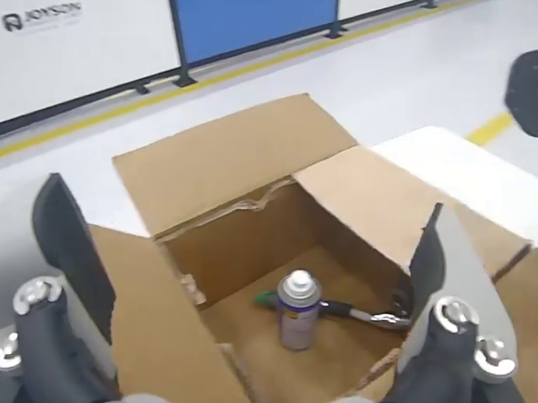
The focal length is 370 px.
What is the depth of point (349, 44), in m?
3.001
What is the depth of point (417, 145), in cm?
75.8
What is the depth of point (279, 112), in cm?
52.1
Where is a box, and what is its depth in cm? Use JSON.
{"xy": [269, 190], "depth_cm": 45.3}
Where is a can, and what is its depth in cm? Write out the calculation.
Pixel: (300, 289)
Opposite edges: (278, 309), (318, 309)
Apparent size = 318 − 278 = 40 px
Actual size ≈ 4.3 cm
Depth = focal length × actual size ÷ apparent size = 370 × 4.3 ÷ 40 = 39.8 cm
